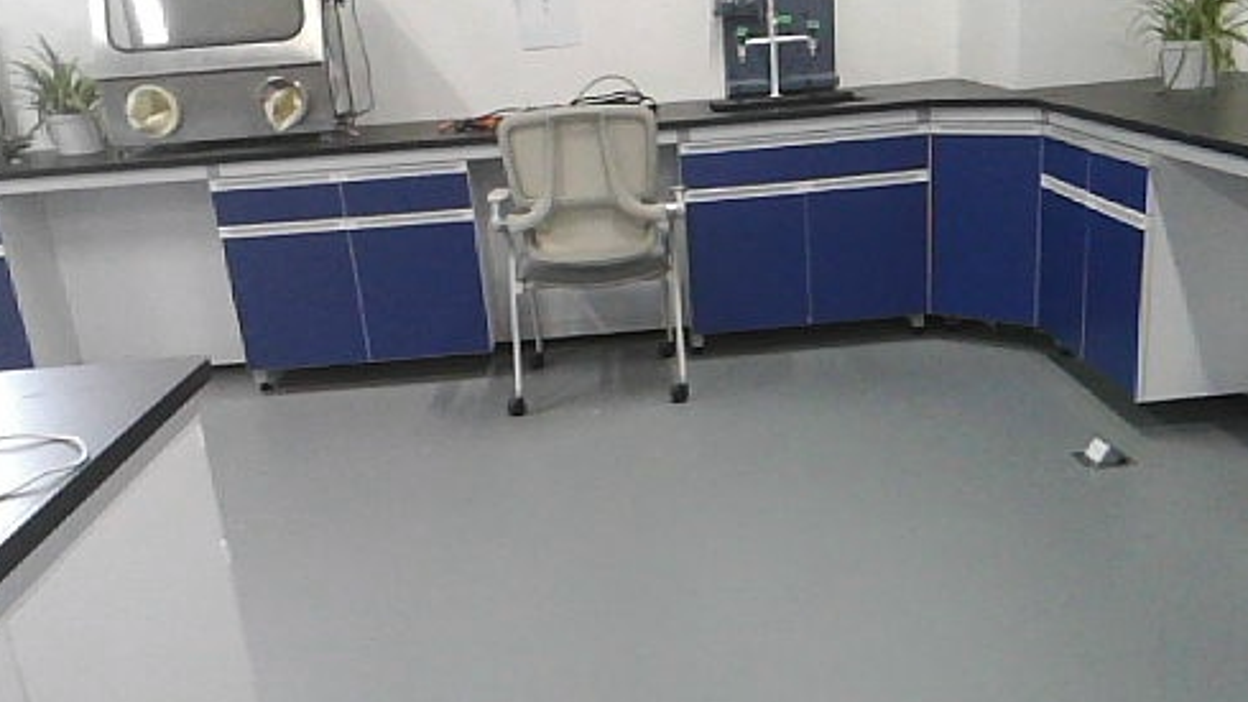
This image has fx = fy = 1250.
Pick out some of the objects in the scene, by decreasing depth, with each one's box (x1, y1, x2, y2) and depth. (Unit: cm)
- blue cabinet: [681, 135, 929, 334], 409.3 cm
- green potted plant: [13, 38, 105, 156], 403.3 cm
- blue cabinet: [212, 166, 490, 373], 401.6 cm
- blue cabinet: [929, 133, 1044, 324], 391.5 cm
- beige office chair: [490, 105, 689, 416], 357.3 cm
- blue cabinet: [1036, 138, 1148, 398], 341.3 cm

